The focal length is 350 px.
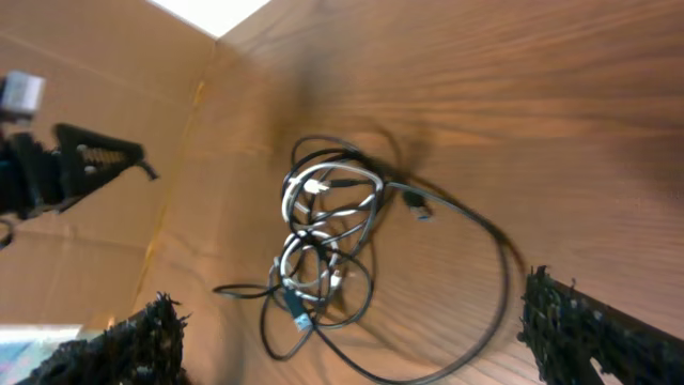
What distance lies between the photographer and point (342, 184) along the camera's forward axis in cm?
39.2

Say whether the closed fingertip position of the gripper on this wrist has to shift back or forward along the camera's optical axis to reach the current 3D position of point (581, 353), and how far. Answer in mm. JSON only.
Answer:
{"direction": "back", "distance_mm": 30}

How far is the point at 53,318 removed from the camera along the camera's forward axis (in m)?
0.770

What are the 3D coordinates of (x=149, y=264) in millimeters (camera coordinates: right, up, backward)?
(-478, -187, -868)

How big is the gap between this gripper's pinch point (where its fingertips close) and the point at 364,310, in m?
0.243

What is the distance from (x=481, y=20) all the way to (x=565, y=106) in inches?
4.81

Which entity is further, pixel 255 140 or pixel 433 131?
pixel 255 140

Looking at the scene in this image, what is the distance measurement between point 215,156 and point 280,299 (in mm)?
402

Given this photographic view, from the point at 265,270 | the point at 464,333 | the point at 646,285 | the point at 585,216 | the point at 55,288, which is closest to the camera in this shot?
the point at 646,285

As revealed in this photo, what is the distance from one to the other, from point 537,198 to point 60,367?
0.846ft

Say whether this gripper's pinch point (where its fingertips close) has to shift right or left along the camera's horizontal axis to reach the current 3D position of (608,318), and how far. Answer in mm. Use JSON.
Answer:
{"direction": "right", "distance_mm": 52}

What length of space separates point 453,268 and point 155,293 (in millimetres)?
737

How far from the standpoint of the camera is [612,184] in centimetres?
20.7

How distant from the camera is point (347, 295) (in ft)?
1.133

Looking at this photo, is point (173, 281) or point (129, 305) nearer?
point (173, 281)

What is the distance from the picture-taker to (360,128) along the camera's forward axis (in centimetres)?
39.6

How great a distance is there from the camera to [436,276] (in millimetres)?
279

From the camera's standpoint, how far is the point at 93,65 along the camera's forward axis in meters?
0.784

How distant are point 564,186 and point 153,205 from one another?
0.901 m

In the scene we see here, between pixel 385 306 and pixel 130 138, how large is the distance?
79.6cm

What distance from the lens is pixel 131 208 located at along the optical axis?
850 millimetres

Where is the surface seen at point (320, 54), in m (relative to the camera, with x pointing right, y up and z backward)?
(-0.028, 0.200, -0.509)

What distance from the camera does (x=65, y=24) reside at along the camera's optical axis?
748mm

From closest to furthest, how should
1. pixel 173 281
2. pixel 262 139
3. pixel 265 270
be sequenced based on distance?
pixel 265 270 < pixel 262 139 < pixel 173 281

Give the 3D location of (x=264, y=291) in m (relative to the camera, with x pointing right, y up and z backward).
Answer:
(-0.097, -0.132, -0.454)

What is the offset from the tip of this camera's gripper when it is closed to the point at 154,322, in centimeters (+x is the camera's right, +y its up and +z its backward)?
(-4.6, 0.2, 0.9)

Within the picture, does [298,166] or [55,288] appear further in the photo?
[55,288]
